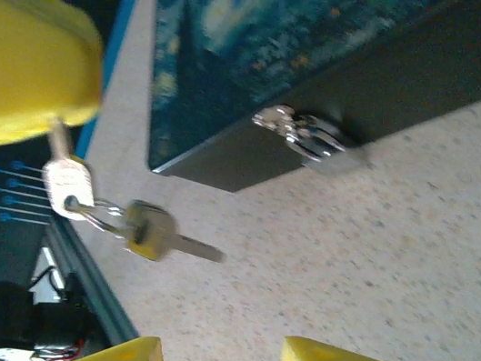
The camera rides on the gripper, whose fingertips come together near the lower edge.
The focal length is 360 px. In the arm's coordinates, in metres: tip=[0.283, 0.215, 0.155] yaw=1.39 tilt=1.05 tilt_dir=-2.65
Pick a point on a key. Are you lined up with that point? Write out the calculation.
Key: at (150, 233)
Where the gripper would land if it went straight down: (425, 338)
Offset right in the picture ≈ -0.018 m
Offset up in the picture ≈ 0.034 m
Picture right, in the arm's axes = (cos(yaw), sin(yaw)) = (cos(1.39), sin(1.39)) = (0.180, 0.984)
Picture up, in the arm's axes = (-sin(yaw), cos(yaw)) = (-0.984, 0.180)
Move = offset right * picture right + offset up * picture up = -0.018 * (0.180, 0.984) + 0.034 * (-0.984, 0.180) = (-0.037, -0.012) m
New position = tip + move = (0.283, 0.215) + (-0.037, -0.012) = (0.246, 0.203) m
Length of the move = sqrt((-0.037)^2 + (-0.012)^2) = 0.039 m
Lined up (within 0.02 m)? 0.039 >= 0.02, so no
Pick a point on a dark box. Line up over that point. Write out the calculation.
Dark box: at (414, 78)
Where the gripper would land if it went straight down: (425, 338)
Offset right in the picture ≈ 0.033 m (as if seen from straight overhead; perspective puts the point's pixel left of the landing spot)
Offset up in the picture ≈ 0.117 m
Picture right, in the arm's axes = (cos(yaw), sin(yaw)) = (cos(1.39), sin(1.39)) = (0.180, 0.984)
Picture up, in the arm's axes = (-sin(yaw), cos(yaw)) = (-0.984, 0.180)
Move = offset right * picture right + offset up * picture up = 0.033 * (0.180, 0.984) + 0.117 * (-0.984, 0.180) = (-0.109, 0.054) m
New position = tip + move = (0.283, 0.215) + (-0.109, 0.054) = (0.174, 0.269) m
Length of the move = sqrt((-0.109)^2 + 0.054^2) = 0.122 m
Lined up before the move (within 0.02 m)? 0.122 >= 0.02, so no
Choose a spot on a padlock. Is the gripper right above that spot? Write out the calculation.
Padlock: at (310, 137)
Where the gripper would land if it went straight down: (425, 338)
Offset right in the picture ≈ -0.027 m
Offset up in the picture ≈ 0.112 m
Picture right, in the arm's axes = (cos(yaw), sin(yaw)) = (cos(1.39), sin(1.39)) = (0.180, 0.984)
Picture up, in the arm's axes = (-sin(yaw), cos(yaw)) = (-0.984, 0.180)
Move = offset right * picture right + offset up * picture up = -0.027 * (0.180, 0.984) + 0.112 * (-0.984, 0.180) = (-0.115, -0.006) m
New position = tip + move = (0.283, 0.215) + (-0.115, -0.006) = (0.168, 0.209) m
Length of the move = sqrt((-0.115)^2 + (-0.006)^2) = 0.115 m
Lined up (within 0.02 m)? 0.115 >= 0.02, so no
